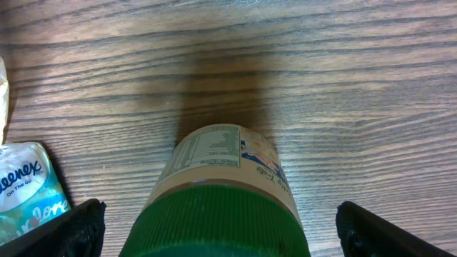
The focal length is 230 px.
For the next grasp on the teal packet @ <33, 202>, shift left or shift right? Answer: left
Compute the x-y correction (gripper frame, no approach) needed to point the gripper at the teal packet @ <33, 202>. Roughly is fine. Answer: 11 centimetres to the left / 2 centimetres down
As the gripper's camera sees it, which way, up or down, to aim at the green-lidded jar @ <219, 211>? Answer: up
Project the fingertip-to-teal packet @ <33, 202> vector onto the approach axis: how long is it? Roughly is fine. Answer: 3 centimetres
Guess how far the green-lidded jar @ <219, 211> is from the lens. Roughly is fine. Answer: 7 centimetres
